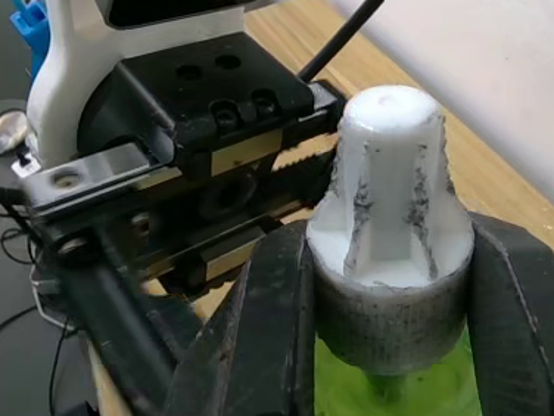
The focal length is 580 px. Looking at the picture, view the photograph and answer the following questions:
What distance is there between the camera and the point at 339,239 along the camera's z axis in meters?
0.08

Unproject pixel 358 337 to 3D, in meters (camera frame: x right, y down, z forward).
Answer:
(0.012, 0.019, 0.085)

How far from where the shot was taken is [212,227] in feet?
0.48

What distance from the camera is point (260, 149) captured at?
137mm

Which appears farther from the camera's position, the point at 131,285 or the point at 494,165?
the point at 494,165

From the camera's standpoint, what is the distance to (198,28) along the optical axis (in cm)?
14.4

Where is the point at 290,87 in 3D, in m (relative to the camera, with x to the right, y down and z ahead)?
(0.004, -0.029, 0.139)

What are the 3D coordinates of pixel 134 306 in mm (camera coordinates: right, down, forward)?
(-26, 18, 111)

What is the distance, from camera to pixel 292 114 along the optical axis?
136 mm

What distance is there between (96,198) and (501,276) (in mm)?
81

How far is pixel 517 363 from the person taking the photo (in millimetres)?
67

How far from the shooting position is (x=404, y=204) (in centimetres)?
7.7

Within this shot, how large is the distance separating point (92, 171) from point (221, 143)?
2.8 cm

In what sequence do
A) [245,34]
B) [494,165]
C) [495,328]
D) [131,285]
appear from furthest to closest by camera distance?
1. [494,165]
2. [245,34]
3. [131,285]
4. [495,328]

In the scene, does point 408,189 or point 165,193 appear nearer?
point 408,189

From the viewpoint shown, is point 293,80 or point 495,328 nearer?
point 495,328

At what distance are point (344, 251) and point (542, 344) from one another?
1.15 inches

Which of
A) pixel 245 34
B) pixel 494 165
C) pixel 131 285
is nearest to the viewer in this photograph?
pixel 131 285

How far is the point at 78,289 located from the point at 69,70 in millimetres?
54

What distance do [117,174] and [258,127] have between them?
3.2cm

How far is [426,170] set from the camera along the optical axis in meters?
0.07

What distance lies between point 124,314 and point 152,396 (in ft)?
0.06

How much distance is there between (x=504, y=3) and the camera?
0.40 m
